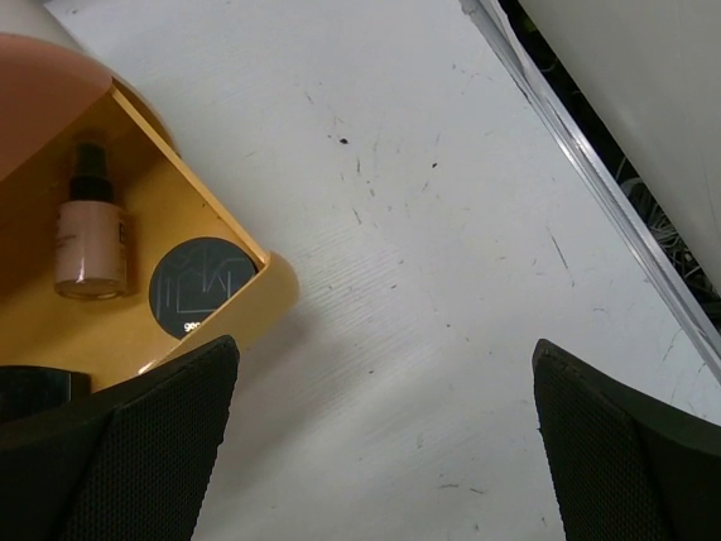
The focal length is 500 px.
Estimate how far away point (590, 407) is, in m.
0.104
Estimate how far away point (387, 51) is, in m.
0.452
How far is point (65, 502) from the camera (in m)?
0.075
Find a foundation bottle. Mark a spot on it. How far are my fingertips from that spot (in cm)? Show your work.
Where the fingertips would meet: at (383, 351), depth ≈ 14.9 cm
Foundation bottle: at (91, 231), depth ≈ 27.9 cm
Forward = object depth − fingertip depth = 27.9 − 14.9 = 13.0 cm
Right of the fingertips ≈ -17.2 cm
Down from the fingertips ≈ -5.3 cm
Straight-line distance = √(forward² + right² + down²) = √(13.0² + (-17.2)² + (-5.3)²) = 22.2 cm
